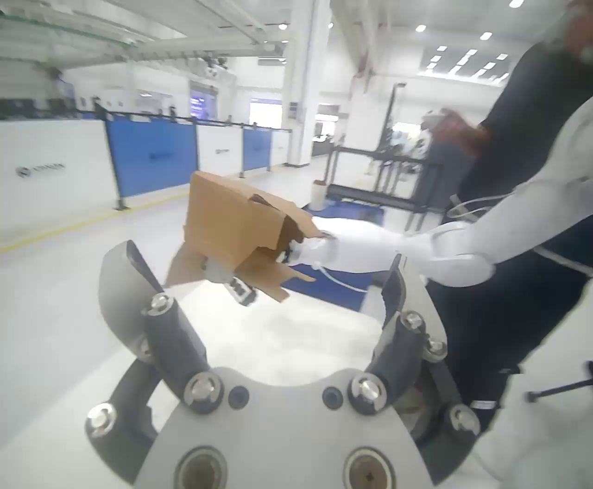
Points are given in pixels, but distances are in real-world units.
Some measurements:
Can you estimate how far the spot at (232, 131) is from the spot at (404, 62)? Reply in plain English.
A string stretched from the spot at (404, 62) to the spot at (232, 131) would measure 4.94 meters.
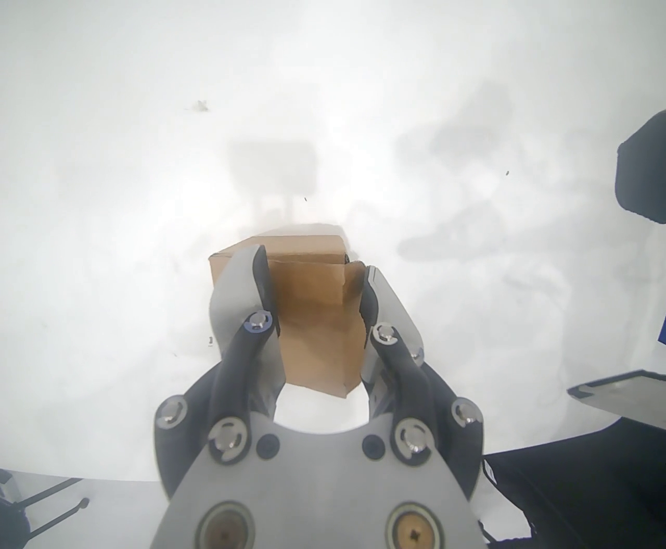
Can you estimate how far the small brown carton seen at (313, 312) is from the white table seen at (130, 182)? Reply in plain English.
A string stretched from the white table seen at (130, 182) to the small brown carton seen at (313, 312) would measure 0.20 meters.
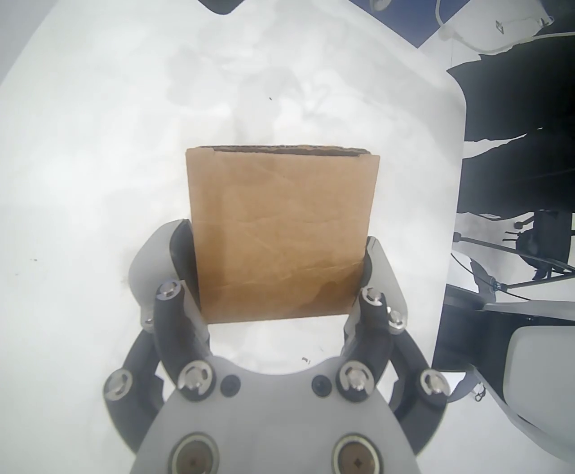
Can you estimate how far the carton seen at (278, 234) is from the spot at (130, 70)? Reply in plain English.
A string stretched from the spot at (130, 70) to the carton seen at (278, 234) would measure 0.26 meters.
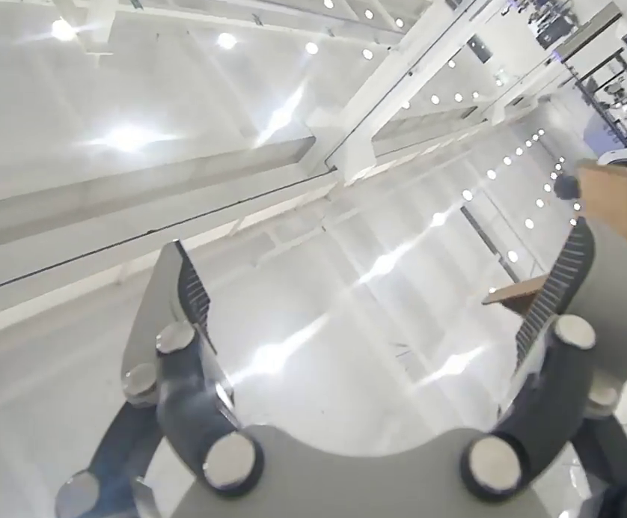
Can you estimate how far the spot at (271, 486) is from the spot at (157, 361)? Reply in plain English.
A string stretched from the spot at (157, 361) to the spot at (271, 486) would measure 0.04 meters.
